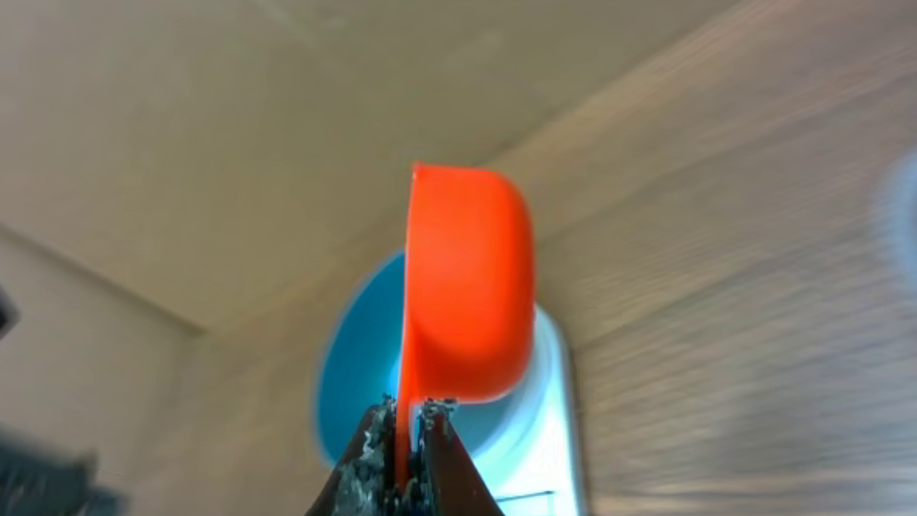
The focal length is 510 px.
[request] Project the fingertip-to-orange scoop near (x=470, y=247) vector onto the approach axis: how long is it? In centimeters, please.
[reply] 1.8cm
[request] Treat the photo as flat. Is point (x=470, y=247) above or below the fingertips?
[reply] above
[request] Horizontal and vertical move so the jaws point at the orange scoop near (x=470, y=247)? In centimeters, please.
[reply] 1.0cm right; 3.1cm up
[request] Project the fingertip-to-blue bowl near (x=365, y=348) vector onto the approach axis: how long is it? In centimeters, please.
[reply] 27.0cm
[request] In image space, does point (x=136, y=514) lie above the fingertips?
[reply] no
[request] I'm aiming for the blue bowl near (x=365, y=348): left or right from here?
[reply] left
